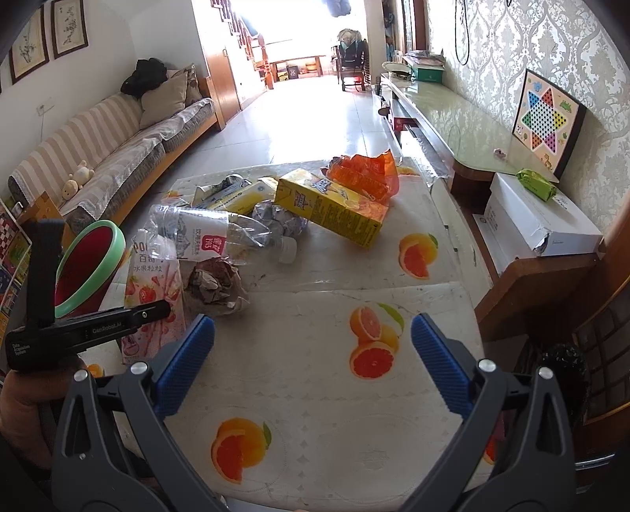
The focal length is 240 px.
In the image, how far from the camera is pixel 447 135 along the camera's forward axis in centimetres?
59.9

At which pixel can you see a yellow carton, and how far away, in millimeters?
(331, 209), 263 millimeters

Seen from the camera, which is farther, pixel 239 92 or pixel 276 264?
pixel 239 92

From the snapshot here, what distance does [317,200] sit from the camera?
26.6 cm

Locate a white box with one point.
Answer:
[540,221]

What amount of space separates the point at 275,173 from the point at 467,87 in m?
1.245

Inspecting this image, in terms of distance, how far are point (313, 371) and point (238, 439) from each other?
0.323ft

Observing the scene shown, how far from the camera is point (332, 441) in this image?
6.02 inches

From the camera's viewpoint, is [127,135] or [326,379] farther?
[127,135]

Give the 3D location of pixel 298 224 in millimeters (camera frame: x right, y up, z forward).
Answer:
(-18, 27, 296)

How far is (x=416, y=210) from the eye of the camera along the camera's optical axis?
322 millimetres

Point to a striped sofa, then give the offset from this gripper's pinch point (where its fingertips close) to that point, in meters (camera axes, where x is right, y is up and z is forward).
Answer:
(118,150), offset (-1.435, 0.748, 1.115)

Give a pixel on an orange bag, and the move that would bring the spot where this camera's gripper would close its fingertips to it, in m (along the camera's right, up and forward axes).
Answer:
(366, 177), offset (0.074, 0.133, 0.196)

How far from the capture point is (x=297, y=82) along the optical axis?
3405 millimetres

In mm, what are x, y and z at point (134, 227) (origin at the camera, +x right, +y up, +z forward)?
(-1070, 114, 1161)

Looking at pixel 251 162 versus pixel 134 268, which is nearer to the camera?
pixel 134 268

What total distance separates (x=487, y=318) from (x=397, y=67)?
1.732 meters

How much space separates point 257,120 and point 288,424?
242.2cm

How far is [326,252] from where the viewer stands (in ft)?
0.966

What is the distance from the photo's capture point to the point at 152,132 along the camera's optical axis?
1.236 meters

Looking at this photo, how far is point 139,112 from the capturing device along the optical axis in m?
1.459
